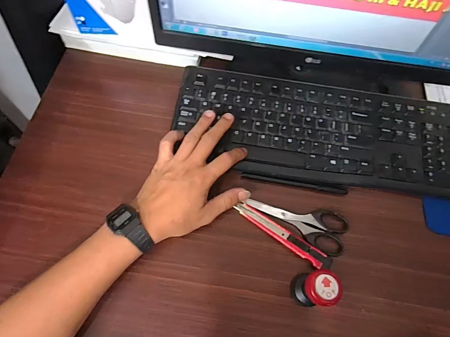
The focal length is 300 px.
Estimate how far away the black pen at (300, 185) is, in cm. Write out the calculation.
Edge pixels: (241, 173), (347, 191)
Real size across the view ≈ 15.1 cm
Size in the image = √((347 - 241)² + (191 - 173)²) = 108 px
Distance = focal length · real size / size in the image = 300 · 15.1 / 108 = 41.9 cm
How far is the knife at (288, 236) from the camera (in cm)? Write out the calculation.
Edge pixels: (239, 203), (330, 268)
Real size across the view ≈ 14.3 cm
Size in the image = √((330 - 239)² + (268 - 203)²) = 112 px
Distance = focal length · real size / size in the image = 300 · 14.3 / 112 = 38.3 cm
